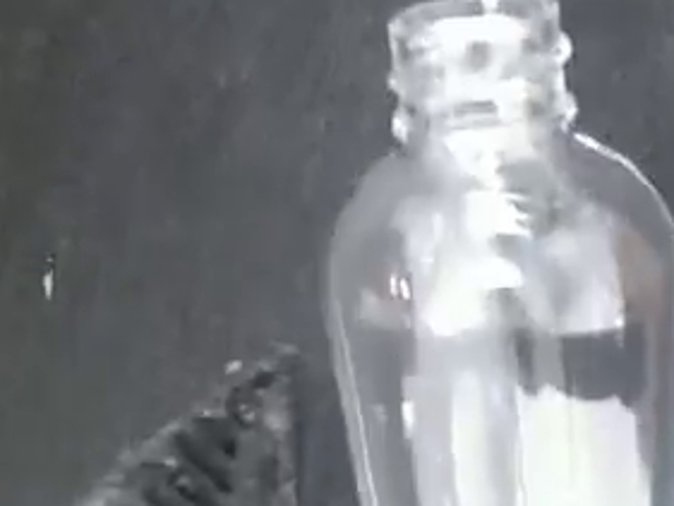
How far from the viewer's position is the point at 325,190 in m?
0.147

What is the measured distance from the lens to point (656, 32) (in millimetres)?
132

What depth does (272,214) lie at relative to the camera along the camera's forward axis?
150mm

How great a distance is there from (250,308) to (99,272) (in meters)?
0.022

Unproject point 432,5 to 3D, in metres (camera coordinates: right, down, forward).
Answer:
(0.012, -0.031, 0.134)

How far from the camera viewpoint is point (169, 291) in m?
0.157

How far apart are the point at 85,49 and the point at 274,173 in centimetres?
2.9

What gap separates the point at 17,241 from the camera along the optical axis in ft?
0.512

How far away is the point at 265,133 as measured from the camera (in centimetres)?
14.5

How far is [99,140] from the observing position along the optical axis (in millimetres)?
148

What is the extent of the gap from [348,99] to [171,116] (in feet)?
0.078

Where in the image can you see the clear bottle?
[512,430]

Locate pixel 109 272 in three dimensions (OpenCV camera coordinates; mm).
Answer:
(-32, 3, 156)

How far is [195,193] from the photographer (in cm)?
15.0

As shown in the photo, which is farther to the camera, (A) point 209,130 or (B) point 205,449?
(A) point 209,130

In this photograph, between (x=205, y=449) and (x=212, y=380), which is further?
(x=212, y=380)
